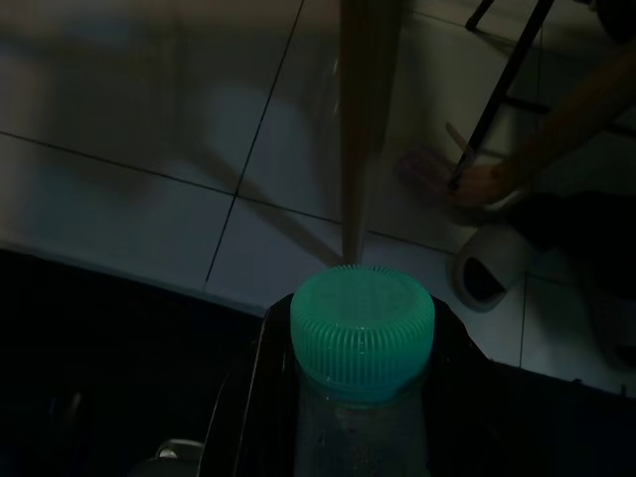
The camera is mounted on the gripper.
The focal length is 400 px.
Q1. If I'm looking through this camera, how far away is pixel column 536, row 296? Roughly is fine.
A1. 25 in

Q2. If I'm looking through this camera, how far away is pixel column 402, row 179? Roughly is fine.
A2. 27 in

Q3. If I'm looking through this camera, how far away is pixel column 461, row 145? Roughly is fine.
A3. 28 in

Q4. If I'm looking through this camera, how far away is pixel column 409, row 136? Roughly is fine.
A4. 28 in

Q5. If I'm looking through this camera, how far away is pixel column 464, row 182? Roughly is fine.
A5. 25 in

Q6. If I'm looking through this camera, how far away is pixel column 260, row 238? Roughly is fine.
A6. 25 in

